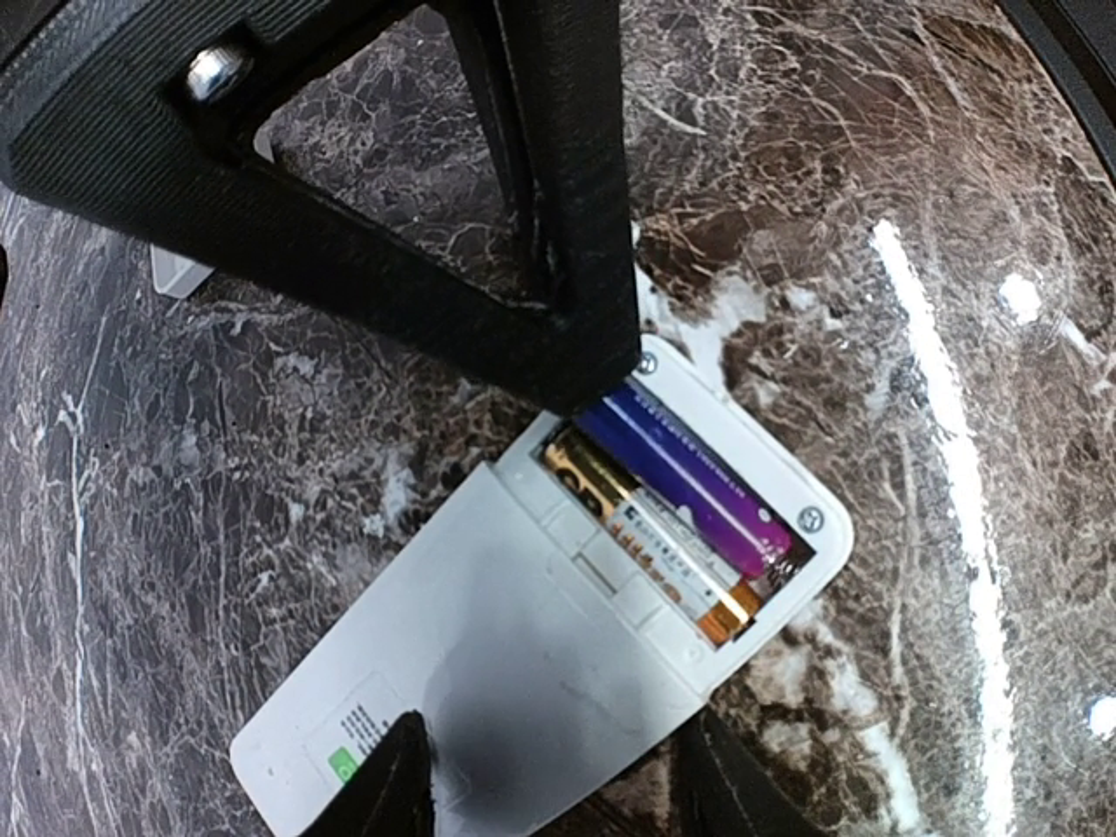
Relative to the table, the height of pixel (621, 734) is 0.6 inches.
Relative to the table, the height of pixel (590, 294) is 1.5 inches.
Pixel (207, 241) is 3.0 inches above the table.
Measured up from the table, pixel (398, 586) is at 0.6 inches.
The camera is 4.2 inches above the table.
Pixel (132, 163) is 3.4 inches above the table.
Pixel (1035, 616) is 0.0 inches above the table.
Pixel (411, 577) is 0.6 inches above the table.
